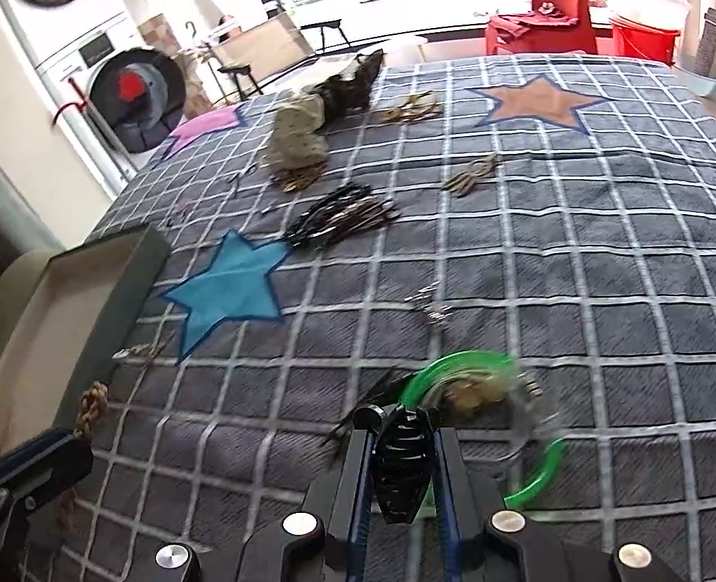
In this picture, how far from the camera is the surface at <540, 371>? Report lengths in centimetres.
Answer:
~19.5 centimetres.
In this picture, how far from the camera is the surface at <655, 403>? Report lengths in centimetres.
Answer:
~16.2 centimetres.
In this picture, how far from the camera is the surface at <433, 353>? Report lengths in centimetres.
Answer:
~22.1 centimetres.
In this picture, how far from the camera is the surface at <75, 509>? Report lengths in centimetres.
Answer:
~22.2 centimetres.
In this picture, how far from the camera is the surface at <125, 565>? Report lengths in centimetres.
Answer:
~18.6 centimetres.
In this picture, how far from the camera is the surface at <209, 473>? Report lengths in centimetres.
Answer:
~21.3 centimetres.
